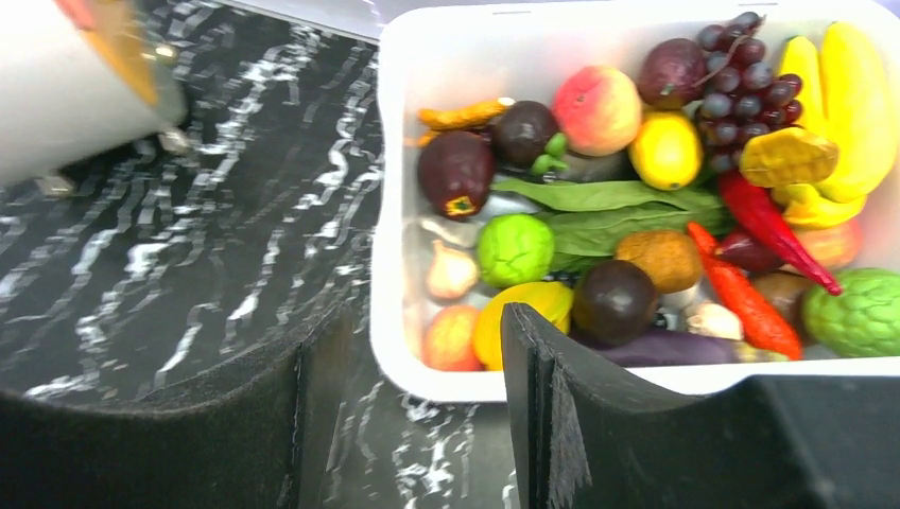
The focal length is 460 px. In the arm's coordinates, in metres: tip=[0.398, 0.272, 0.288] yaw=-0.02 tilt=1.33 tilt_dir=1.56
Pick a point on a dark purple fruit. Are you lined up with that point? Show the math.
Dark purple fruit: at (615, 299)
Where the gripper would land if lowered vertically: (442, 384)
Offset right in the picture: about 0.124 m
Offset up in the picture: about 0.067 m
Picture right, in the arm's axes = (cos(yaw), sin(yaw)) = (cos(-0.02), sin(-0.02)) = (1.000, -0.020)
Picture up, in the arm's axes = (-sin(yaw), cos(yaw)) = (0.020, 1.000)
Move = offset right * picture right + offset up * picture up = 0.124 * (1.000, -0.020) + 0.067 * (0.020, 1.000) = (0.125, 0.065) m
New position = tip + move = (0.398, 0.272) + (0.125, 0.065) = (0.523, 0.337) m
Distance to move = sqrt(0.125^2 + 0.065^2) = 0.141 m
Lined up (within 0.02 m)? 0.141 >= 0.02, so no
